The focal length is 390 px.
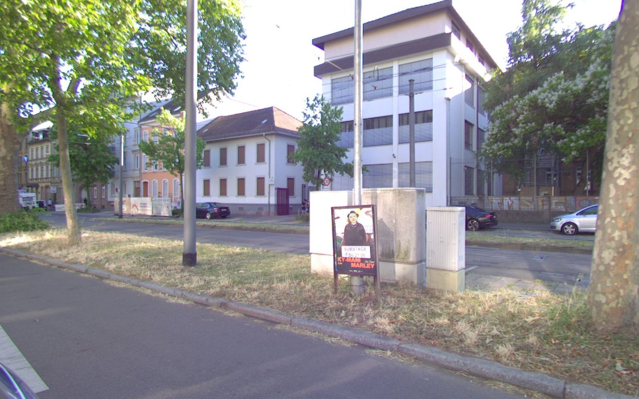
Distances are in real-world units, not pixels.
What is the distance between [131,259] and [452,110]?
26.0 m

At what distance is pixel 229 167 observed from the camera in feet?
135

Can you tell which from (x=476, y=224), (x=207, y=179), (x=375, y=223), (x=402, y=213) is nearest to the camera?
(x=375, y=223)

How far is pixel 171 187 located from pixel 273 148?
17238 millimetres

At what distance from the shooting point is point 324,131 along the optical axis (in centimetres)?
2649

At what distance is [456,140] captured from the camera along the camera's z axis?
29481 millimetres

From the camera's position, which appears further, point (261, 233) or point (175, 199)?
point (175, 199)

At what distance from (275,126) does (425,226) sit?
3374cm

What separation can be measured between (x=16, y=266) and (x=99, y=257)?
1.87 meters

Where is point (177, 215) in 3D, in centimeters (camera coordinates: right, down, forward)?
(-1378, 149, 3826)

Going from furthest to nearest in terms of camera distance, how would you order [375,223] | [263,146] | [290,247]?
[263,146], [290,247], [375,223]

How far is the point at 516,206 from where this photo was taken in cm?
2514

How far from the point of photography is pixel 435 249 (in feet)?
18.2

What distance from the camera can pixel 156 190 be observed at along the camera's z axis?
49.5 meters

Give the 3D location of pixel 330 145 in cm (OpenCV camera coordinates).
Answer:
(84, -408, 3002)

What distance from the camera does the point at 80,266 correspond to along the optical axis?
8.22 meters

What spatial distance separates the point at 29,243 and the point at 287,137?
1130 inches

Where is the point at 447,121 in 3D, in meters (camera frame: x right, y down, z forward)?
(9.24, -5.46, 27.88)

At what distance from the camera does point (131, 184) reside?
53.3 metres

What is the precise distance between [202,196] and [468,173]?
29.1 meters

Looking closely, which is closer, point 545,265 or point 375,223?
point 375,223

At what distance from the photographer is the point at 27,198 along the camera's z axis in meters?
61.6

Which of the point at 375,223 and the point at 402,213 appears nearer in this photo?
the point at 375,223
